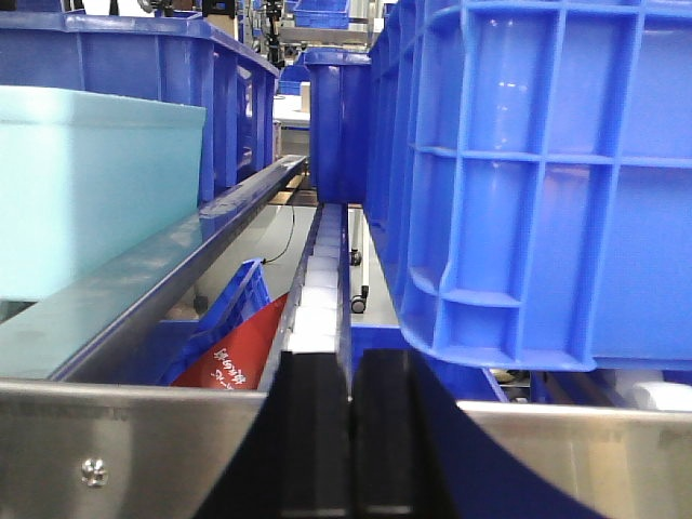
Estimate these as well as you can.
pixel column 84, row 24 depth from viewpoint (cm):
43.8
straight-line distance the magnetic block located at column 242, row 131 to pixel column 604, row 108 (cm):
No magnetic block visible
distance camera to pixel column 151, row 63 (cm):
46.1
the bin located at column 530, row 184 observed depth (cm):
19.4
